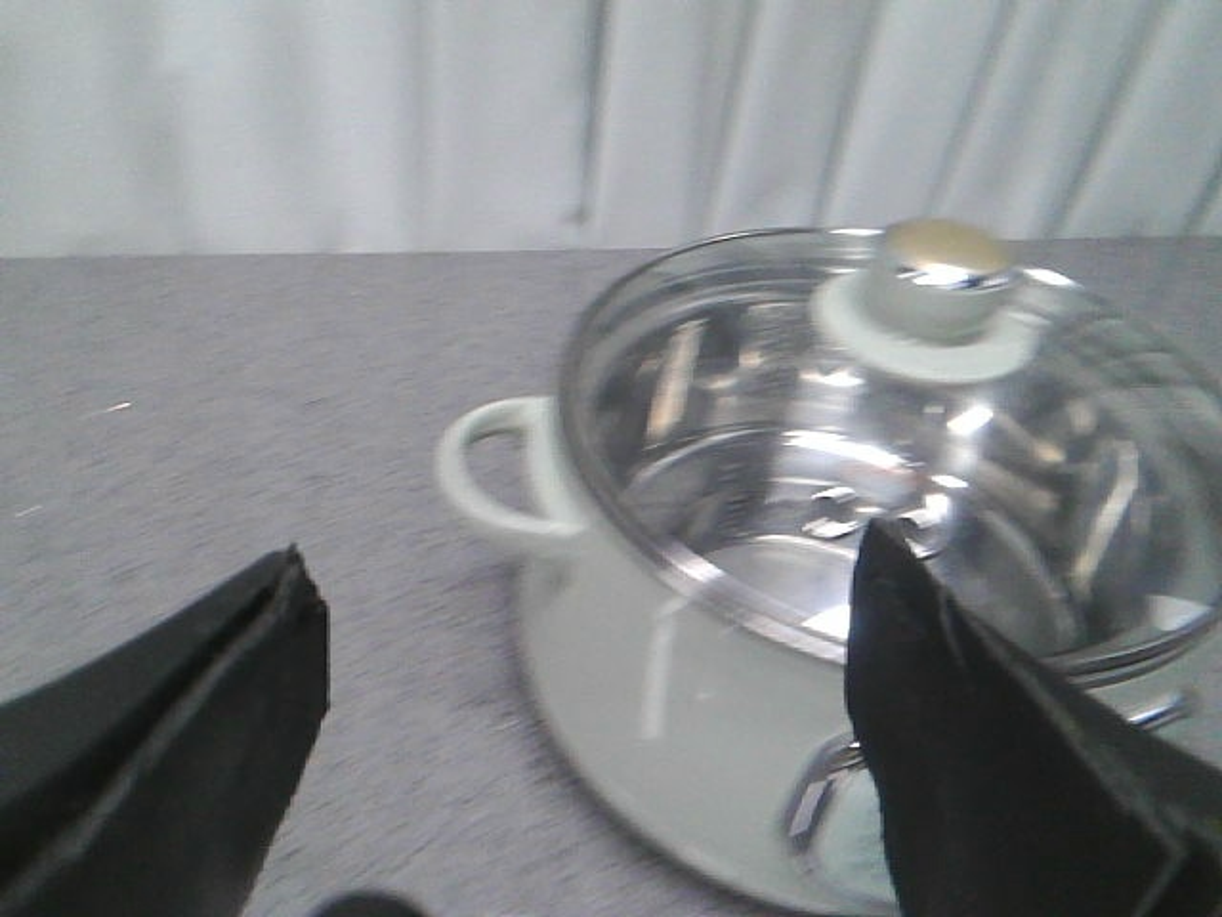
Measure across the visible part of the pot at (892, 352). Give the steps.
True size: about 27.0 cm
Edge pixels: (554, 731), (1151, 331)
Apparent size = sqrt((1151 - 554)^2 + (731 - 331)^2) = 719 px
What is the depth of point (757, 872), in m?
0.289
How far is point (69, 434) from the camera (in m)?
0.488
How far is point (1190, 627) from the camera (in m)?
0.253
